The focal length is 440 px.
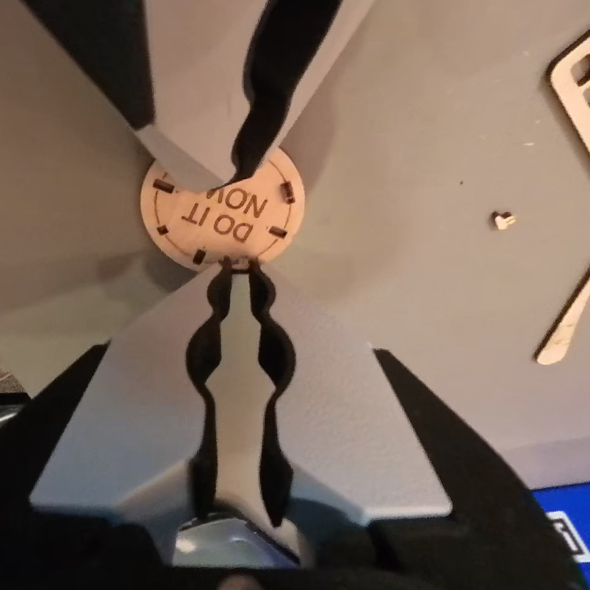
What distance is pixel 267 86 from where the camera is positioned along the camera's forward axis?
91 mm

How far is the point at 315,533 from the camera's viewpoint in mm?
74

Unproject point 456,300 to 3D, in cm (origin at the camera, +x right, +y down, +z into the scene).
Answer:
(6.3, 0.2, 18.8)

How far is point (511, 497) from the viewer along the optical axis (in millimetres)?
69

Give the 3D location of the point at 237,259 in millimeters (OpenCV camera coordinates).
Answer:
(-22, -13, 154)

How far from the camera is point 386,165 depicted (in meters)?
0.144

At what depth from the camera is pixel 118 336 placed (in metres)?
0.093

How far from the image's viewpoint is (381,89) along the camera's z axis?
5.04 inches

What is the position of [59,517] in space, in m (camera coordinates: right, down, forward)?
(-0.034, 0.032, 0.058)

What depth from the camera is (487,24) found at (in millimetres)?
122

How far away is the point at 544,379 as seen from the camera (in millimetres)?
235

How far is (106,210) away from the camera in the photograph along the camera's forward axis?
137 millimetres
